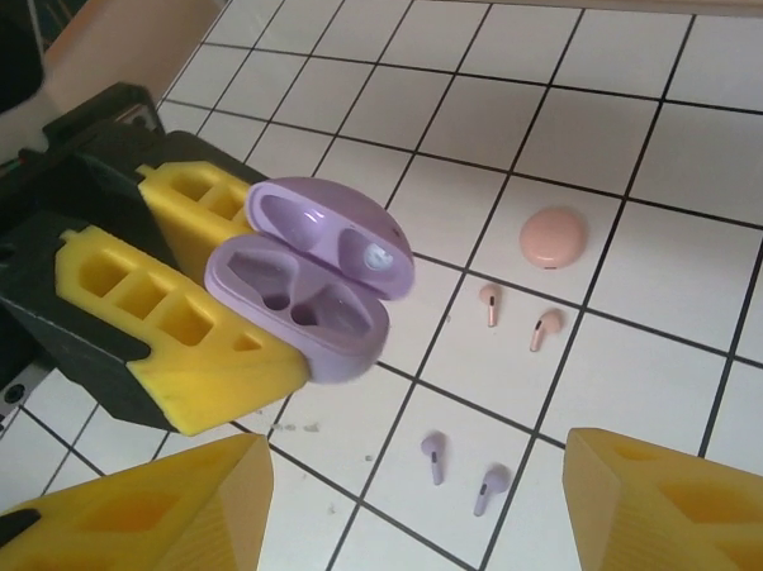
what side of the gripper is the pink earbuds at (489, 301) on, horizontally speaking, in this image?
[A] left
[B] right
B
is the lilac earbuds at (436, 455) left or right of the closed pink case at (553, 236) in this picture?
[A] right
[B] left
B
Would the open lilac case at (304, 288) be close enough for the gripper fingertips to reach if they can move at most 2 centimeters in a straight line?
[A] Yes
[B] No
B
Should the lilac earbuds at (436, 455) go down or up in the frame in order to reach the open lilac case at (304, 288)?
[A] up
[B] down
A
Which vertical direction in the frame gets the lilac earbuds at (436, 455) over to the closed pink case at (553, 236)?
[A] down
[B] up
B
